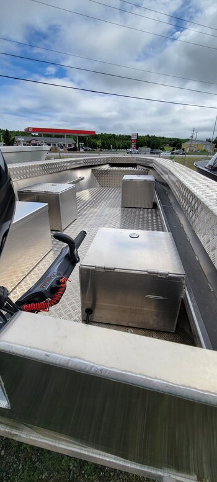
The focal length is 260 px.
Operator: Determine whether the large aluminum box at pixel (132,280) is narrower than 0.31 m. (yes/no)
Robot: no
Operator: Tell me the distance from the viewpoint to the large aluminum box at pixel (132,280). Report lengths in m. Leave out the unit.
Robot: 1.48
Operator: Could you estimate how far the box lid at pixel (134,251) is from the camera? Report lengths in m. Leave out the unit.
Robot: 1.64
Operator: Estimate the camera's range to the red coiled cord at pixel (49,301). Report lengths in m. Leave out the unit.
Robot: 1.21
